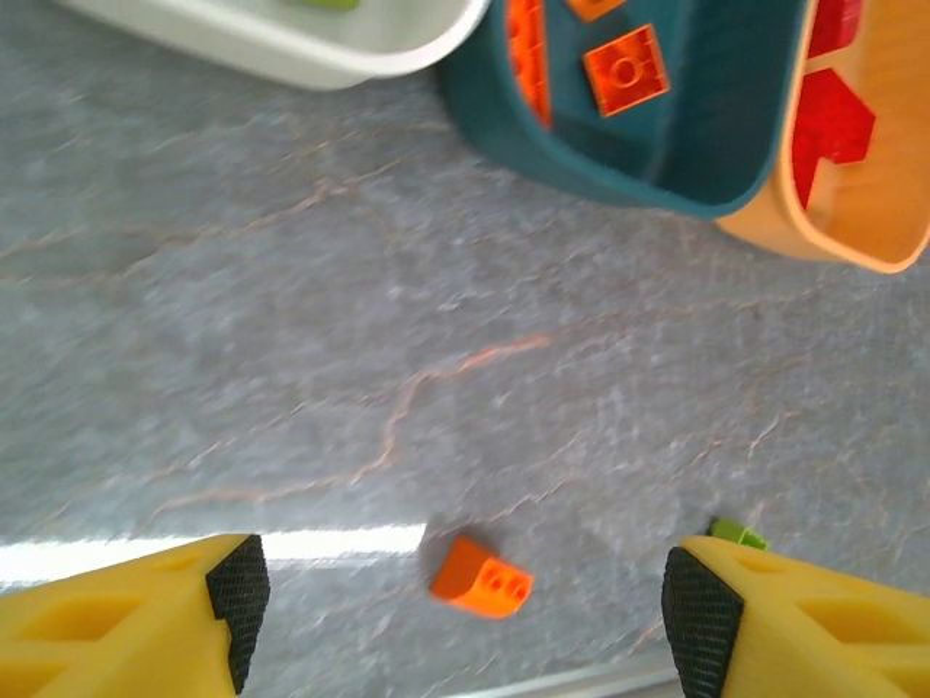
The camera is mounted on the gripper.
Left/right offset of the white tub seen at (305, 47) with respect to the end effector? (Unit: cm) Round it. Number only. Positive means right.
-5
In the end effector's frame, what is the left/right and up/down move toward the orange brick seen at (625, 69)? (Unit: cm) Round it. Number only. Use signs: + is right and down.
+8, -7
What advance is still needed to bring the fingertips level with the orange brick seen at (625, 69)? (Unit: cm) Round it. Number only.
24
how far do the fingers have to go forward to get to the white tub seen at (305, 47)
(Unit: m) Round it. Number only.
0.12
